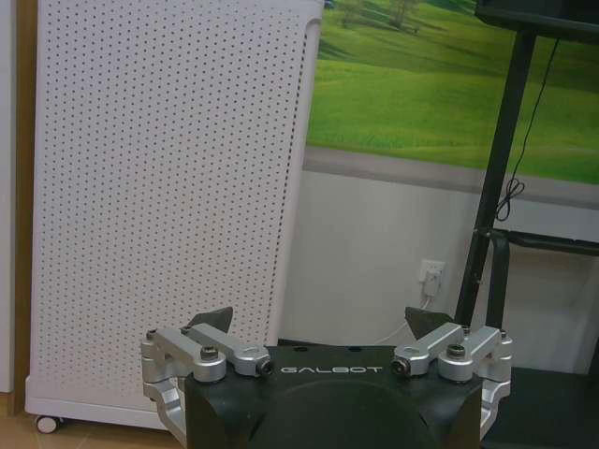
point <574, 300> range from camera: 4.4 feet.
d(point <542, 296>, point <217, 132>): 4.2 feet.
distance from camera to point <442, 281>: 4.4 feet.
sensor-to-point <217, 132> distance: 2.4 feet.
